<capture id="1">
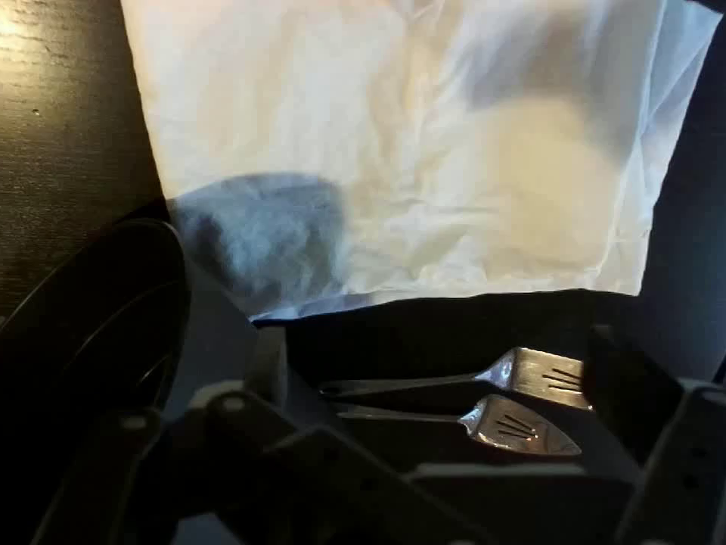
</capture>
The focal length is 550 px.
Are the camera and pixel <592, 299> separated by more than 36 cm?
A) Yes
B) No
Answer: A)
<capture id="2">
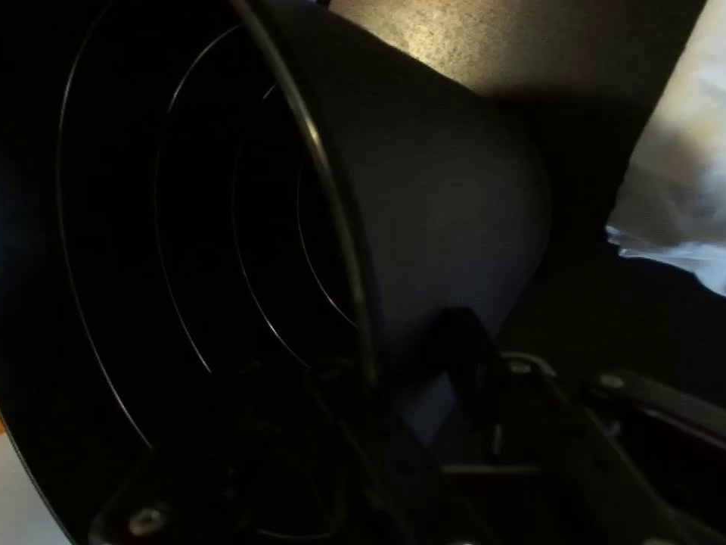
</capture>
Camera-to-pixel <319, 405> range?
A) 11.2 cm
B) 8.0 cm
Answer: A)
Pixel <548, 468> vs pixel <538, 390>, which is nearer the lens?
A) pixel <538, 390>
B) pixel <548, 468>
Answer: B)
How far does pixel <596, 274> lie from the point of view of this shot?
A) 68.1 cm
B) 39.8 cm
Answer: B)
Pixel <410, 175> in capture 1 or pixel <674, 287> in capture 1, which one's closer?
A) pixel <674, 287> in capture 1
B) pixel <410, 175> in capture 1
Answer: B)
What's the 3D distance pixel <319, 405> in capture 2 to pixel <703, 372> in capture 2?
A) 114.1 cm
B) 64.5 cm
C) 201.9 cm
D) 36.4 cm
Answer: D)
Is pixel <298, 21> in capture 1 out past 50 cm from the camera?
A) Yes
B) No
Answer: B)
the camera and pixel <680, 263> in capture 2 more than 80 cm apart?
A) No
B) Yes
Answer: A)
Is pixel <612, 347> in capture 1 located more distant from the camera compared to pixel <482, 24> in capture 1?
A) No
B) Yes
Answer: A)
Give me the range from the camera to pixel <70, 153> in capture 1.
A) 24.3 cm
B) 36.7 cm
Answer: B)
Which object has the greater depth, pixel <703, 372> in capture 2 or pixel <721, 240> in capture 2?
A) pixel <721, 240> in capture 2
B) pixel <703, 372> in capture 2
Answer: B)
